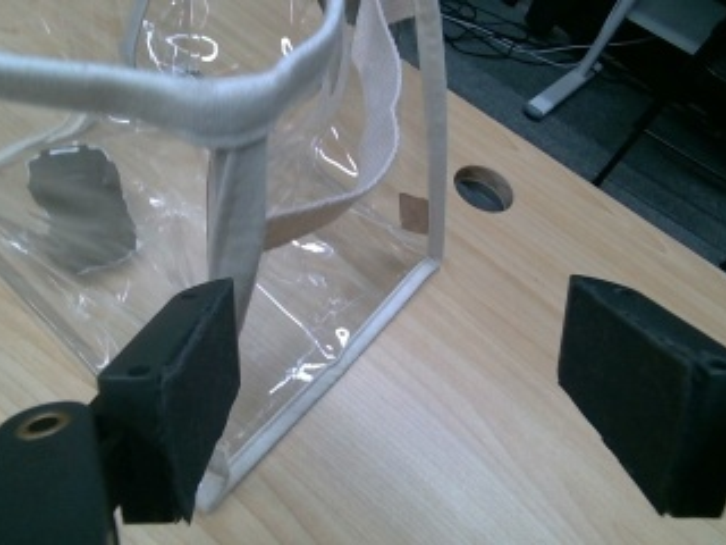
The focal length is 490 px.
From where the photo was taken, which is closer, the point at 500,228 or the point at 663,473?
the point at 663,473

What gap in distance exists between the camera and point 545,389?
29.7 cm

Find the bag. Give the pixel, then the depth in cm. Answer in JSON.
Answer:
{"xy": [159, 205], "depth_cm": 30.8}

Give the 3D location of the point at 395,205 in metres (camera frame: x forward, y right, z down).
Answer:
(0.351, 0.023, -0.047)

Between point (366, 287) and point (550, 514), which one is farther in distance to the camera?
point (366, 287)

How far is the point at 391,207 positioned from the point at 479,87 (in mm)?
1384

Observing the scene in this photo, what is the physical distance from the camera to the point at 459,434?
269mm

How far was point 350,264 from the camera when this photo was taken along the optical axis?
1.033ft

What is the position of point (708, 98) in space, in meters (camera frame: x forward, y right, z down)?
(1.691, 1.187, -0.596)

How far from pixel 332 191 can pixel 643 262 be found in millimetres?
243

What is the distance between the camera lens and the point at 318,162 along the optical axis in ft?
1.18

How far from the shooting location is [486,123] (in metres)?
0.43

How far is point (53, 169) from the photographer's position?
25.0 cm

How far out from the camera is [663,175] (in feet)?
4.98

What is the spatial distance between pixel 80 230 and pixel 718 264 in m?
1.55

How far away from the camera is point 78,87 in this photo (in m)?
0.08

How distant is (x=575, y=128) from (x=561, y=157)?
173 millimetres

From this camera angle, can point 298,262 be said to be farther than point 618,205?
No
